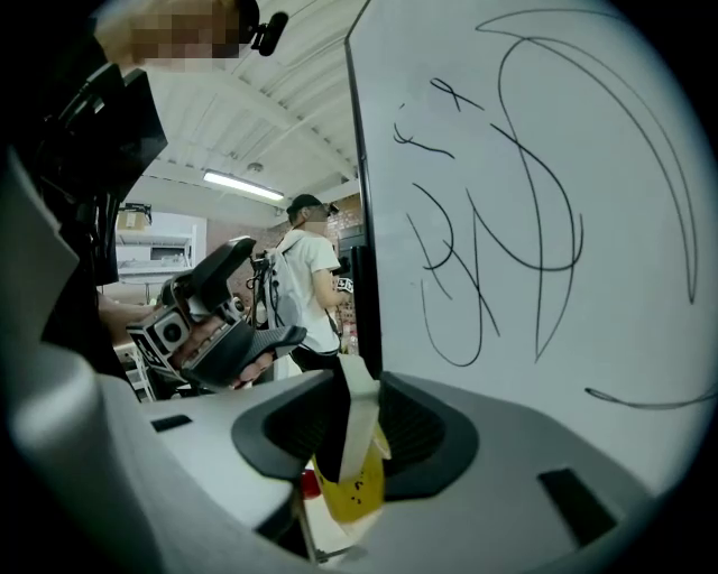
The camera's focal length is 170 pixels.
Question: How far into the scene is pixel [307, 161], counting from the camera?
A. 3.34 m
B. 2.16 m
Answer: B. 2.16 m

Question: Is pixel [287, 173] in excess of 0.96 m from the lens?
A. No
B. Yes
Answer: B. Yes

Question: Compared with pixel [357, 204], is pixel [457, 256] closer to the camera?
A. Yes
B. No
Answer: A. Yes

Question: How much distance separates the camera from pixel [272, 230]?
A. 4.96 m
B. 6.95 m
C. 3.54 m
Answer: C. 3.54 m

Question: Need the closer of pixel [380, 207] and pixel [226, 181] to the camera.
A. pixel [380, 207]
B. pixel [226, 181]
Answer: A. pixel [380, 207]

